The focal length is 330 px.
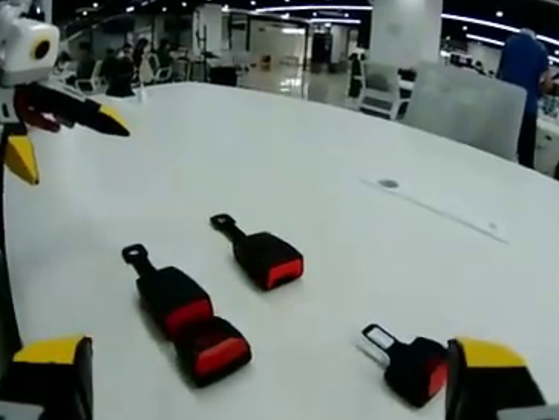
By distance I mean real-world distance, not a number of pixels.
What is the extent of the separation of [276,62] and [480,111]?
5422 millimetres

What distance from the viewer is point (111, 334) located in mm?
243

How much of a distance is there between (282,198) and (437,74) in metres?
0.96

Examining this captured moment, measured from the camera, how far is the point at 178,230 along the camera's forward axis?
404 millimetres

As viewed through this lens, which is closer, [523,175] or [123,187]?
[123,187]

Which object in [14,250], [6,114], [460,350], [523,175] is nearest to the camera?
[460,350]

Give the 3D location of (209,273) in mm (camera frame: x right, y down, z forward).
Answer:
(-75, 68, 336)

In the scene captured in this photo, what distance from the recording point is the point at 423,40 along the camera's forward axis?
4.12 metres

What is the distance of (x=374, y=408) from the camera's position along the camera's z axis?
207 millimetres

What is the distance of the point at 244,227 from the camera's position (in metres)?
0.42

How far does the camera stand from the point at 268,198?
0.50 m

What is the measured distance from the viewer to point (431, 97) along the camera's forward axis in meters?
1.08

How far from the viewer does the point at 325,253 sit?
38.5cm

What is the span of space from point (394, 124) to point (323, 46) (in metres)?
5.32

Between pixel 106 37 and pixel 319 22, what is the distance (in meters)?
4.11

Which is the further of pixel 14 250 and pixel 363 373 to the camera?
pixel 14 250

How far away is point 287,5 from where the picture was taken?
17.919 feet

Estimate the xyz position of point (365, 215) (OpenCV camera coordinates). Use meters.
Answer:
(0.130, 0.008, 0.480)

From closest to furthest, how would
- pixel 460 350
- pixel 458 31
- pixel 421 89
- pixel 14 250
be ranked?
pixel 460 350
pixel 14 250
pixel 421 89
pixel 458 31

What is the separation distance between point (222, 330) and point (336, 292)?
137 mm

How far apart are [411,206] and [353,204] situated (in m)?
0.11

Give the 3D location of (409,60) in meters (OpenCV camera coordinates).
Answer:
(2.058, -2.289, 4.360)

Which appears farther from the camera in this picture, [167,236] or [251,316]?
[167,236]
